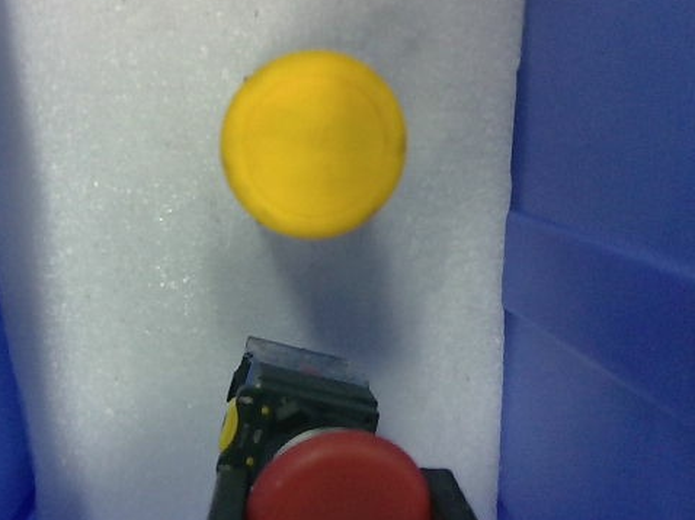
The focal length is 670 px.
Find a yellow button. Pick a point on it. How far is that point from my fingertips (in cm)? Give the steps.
Where the fingertips would meet: at (332, 512), depth ≈ 16.0 cm
Yellow button: at (313, 137), depth ≈ 15.8 cm
Forward = object depth - fingertip depth = 15.8 - 16.0 = -0.2 cm
Right of the fingertips ≈ -0.5 cm
Down from the fingertips ≈ -8.9 cm
Total distance = √(forward² + right² + down²) = √((-0.2)² + (-0.5)² + (-8.9)²) = 8.9 cm
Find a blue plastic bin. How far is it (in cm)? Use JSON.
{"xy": [623, 417], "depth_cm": 16.9}
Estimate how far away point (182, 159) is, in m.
0.227
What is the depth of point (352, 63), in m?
0.156
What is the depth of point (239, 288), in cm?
23.6
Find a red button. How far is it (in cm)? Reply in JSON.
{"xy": [339, 509], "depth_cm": 13.1}
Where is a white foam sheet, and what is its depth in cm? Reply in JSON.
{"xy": [117, 35], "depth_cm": 21.9}
